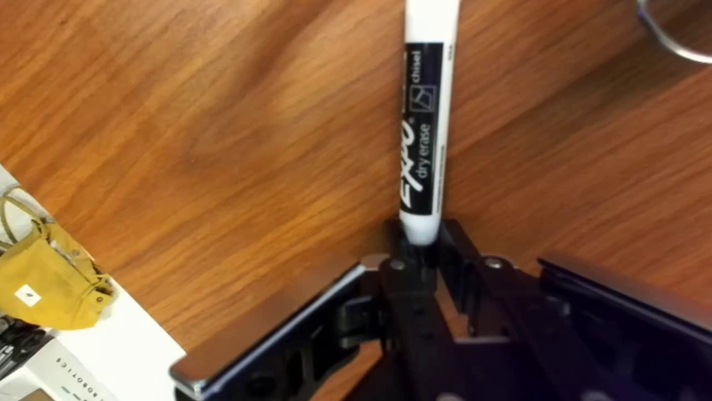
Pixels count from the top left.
What's the z-distance of the spot at pixel (x=235, y=201) from the camera?
About 188 mm
distance from camera to the spot at pixel (x=162, y=348)?
About 1156 mm
Answer this for the image: the spot at pixel (x=94, y=358) closer to the camera than the spot at pixel (x=649, y=355)? Answer yes or no.
No
I'd like the distance from the camera to the spot at pixel (x=618, y=148).
About 170 mm
Between the spot at pixel (x=618, y=148) and the spot at pixel (x=162, y=348), what's the distance?
About 1265 mm
How much distance separates the camera from the spot at pixel (x=219, y=19)?
About 161 mm
How far would I have to move to get from the spot at pixel (x=235, y=201) to the spot at pixel (x=185, y=249) in a straight line?
About 37 mm
From the camera, how far is the spot at pixel (x=185, y=249)?
About 198 mm
